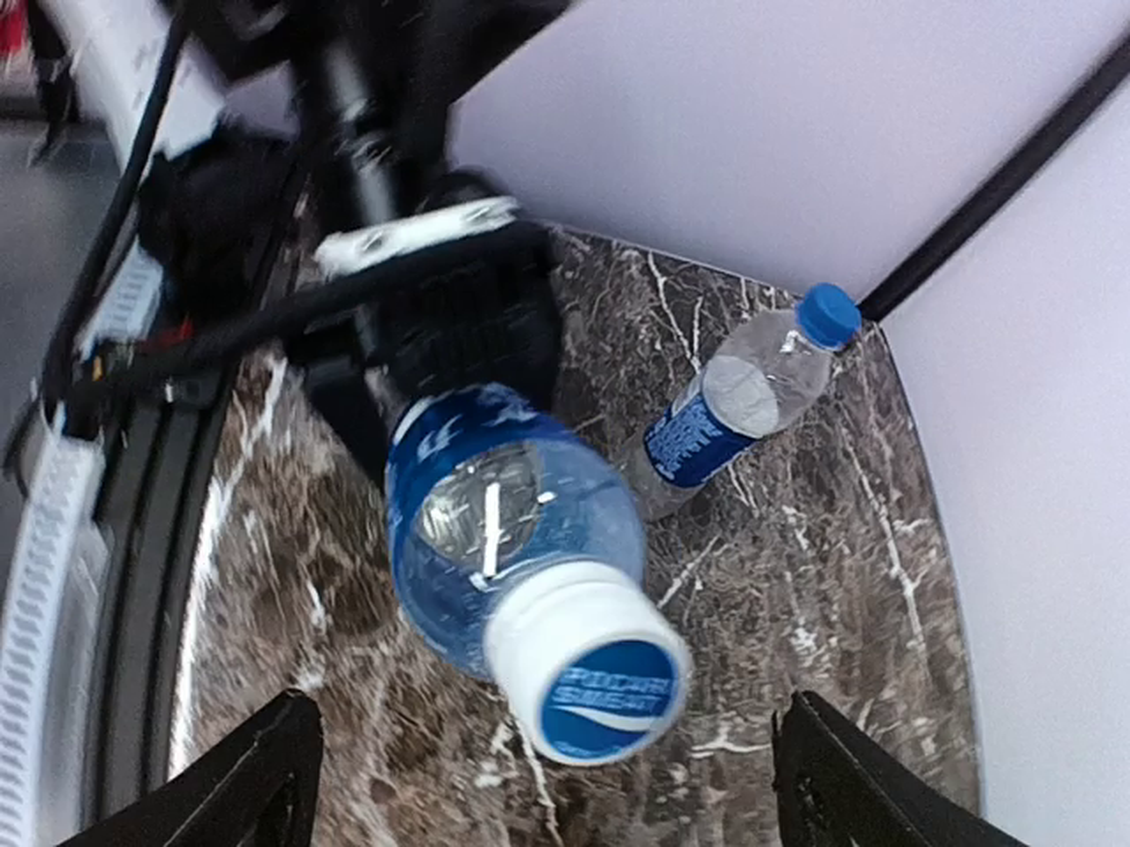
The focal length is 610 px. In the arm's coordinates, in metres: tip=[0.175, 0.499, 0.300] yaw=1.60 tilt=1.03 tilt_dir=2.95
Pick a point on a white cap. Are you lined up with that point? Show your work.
White cap: at (590, 666)
Going straight down, the gripper lands at: (550, 731)
Offset right in the picture ≈ 0.000 m
Offset up in the picture ≈ 0.010 m
Picture right, in the arm's axes = (cos(yaw), sin(yaw)) = (cos(1.60), sin(1.60)) = (-0.029, 1.000)
Picture up, in the arm's axes = (-sin(yaw), cos(yaw)) = (-1.000, -0.029)
Move = offset right × picture right + offset up × picture up = 0.000 × (-0.029, 1.000) + 0.010 × (-1.000, -0.029) = (-0.010, 0.000) m
New position = tip + move = (0.175, 0.499) + (-0.010, 0.000) = (0.165, 0.499) m
Length of the move = √((-0.010)² + 0.000²) = 0.010 m
Lined up (within 0.02 m)? 0.010 < 0.02, so yes
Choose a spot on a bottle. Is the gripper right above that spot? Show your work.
Bottle: at (770, 369)
Going straight down, the gripper lands at: (550, 731)
Offset right in the picture ≈ 0.157 m
Offset up in the picture ≈ 0.178 m
Picture right, in the arm's axes = (cos(yaw), sin(yaw)) = (cos(1.60), sin(1.60)) = (-0.029, 1.000)
Picture up, in the arm's axes = (-sin(yaw), cos(yaw)) = (-1.000, -0.029)
Move = offset right × picture right + offset up × picture up = 0.157 × (-0.029, 1.000) + 0.178 × (-1.000, -0.029) = (-0.183, 0.152) m
New position = tip + move = (0.175, 0.499) + (-0.183, 0.152) = (-0.008, 0.651) m
Length of the move = √((-0.183)² + 0.152²) = 0.238 m
Lined up (within 0.02 m)? 0.238 ≥ 0.02, so no
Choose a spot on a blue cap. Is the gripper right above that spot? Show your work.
Blue cap: at (830, 318)
Going straight down, the gripper lands at: (550, 731)
Offset right in the picture ≈ 0.160 m
Offset up in the picture ≈ 0.178 m
Picture right, in the arm's axes = (cos(yaw), sin(yaw)) = (cos(1.60), sin(1.60)) = (-0.029, 1.000)
Picture up, in the arm's axes = (-sin(yaw), cos(yaw)) = (-1.000, -0.029)
Move = offset right × picture right + offset up × picture up = 0.160 × (-0.029, 1.000) + 0.178 × (-1.000, -0.029) = (-0.183, 0.155) m
New position = tip + move = (0.175, 0.499) + (-0.183, 0.155) = (-0.008, 0.654) m
Length of the move = √((-0.183)² + 0.155²) = 0.240 m
Lined up (within 0.02 m)? 0.240 ≥ 0.02, so no
